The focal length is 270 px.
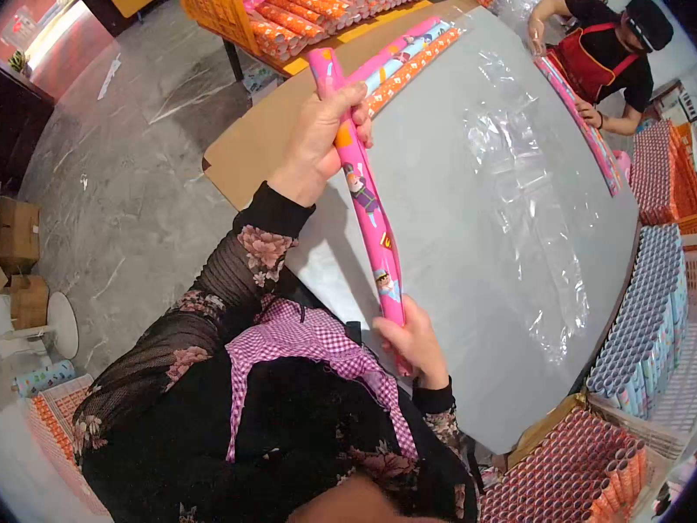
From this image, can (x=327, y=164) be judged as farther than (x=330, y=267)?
No

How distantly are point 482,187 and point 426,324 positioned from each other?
29.0 centimetres

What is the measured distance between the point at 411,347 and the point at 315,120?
0.306 m

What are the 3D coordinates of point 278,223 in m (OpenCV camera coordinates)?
(-0.075, -0.041, 0.281)

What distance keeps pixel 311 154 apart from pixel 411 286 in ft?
0.993

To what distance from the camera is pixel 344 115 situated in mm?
242

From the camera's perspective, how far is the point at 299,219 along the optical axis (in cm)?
29.7

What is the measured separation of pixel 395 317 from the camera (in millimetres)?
354

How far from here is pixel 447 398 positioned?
0.375 m

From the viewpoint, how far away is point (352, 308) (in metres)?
0.441

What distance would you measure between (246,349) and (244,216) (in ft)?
0.472

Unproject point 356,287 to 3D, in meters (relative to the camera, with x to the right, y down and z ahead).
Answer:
(0.014, 0.043, 0.445)

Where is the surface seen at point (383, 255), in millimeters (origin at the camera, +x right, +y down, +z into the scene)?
(41, -8, 319)

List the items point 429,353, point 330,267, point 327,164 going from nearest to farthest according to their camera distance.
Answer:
point 327,164, point 429,353, point 330,267

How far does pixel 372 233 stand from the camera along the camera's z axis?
30.4 cm

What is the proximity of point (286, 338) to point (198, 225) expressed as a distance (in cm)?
83.5

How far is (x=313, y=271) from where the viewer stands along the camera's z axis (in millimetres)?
443

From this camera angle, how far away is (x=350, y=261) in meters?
0.442

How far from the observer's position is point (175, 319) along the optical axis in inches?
8.43

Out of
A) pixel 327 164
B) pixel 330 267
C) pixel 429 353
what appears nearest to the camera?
pixel 327 164

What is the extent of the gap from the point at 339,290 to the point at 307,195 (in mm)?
202

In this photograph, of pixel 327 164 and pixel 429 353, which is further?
pixel 429 353
